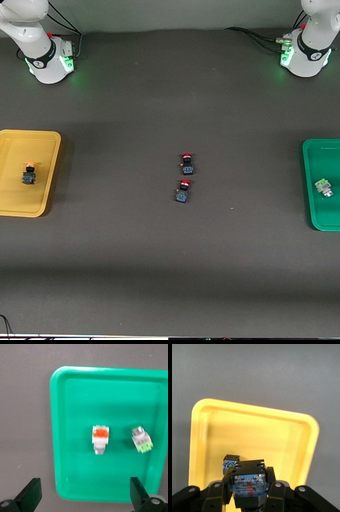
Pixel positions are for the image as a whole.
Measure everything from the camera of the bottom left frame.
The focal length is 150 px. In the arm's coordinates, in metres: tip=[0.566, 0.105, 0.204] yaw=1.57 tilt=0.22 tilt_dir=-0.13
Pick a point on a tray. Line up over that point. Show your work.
Tray: at (75, 405)
Going straight down, the gripper lands at: (93, 433)
Offset right in the picture ≈ -0.041 m
Offset up in the picture ≈ 0.060 m
Picture right, in the arm's axes = (cos(yaw), sin(yaw)) = (cos(1.57), sin(1.57)) = (0.001, 1.000)
Picture up, in the arm's axes = (-sin(yaw), cos(yaw)) = (-1.000, 0.001)
Move = offset right * picture right + offset up * picture up = -0.041 * (0.001, 1.000) + 0.060 * (-1.000, 0.001) = (-0.060, -0.041) m
New position = tip + move = (0.566, 0.105) + (-0.060, -0.041) = (0.506, 0.064) m
Length of the move = sqrt((-0.060)^2 + (-0.041)^2) = 0.073 m
Lined up before moving (within 0.02 m)? 0.073 >= 0.02, so no
